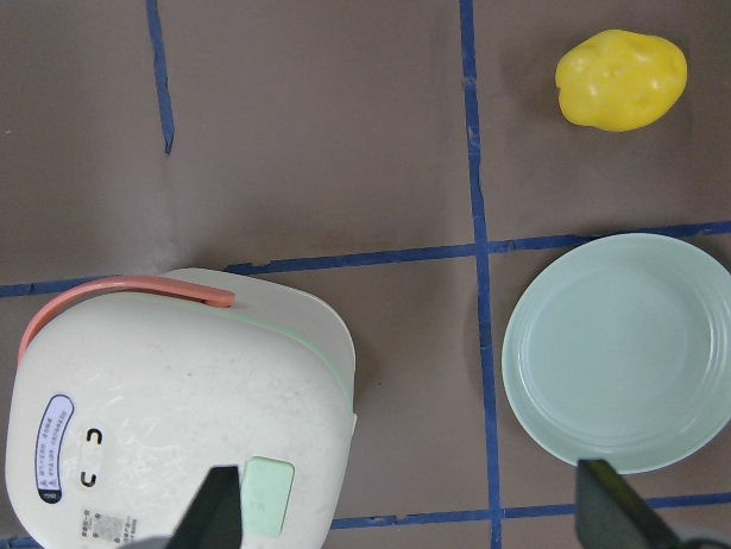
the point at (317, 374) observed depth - 297 mm
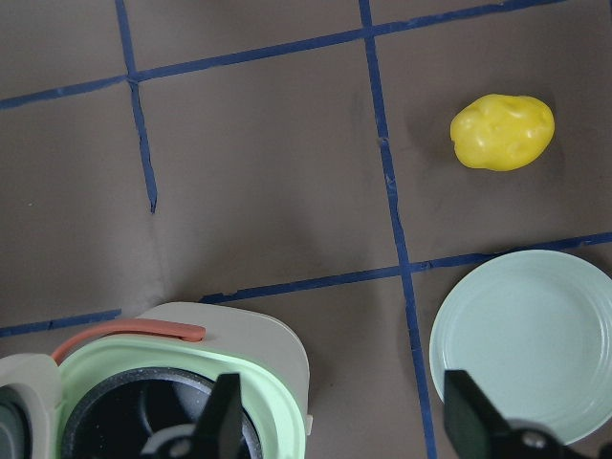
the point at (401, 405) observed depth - 460 mm
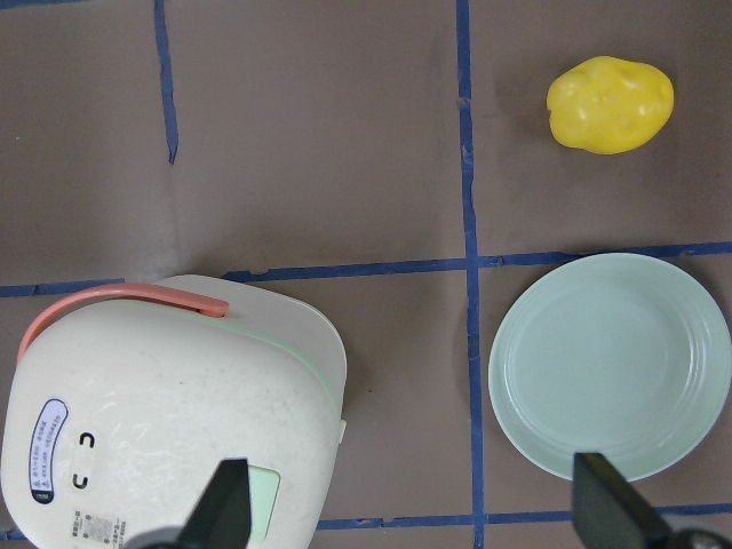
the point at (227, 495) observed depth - 124 mm
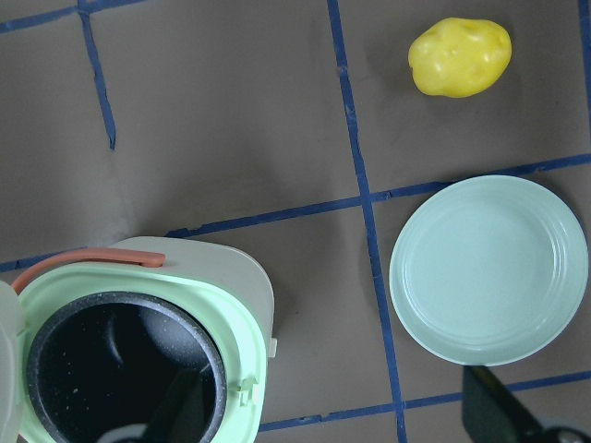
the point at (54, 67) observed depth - 431 mm
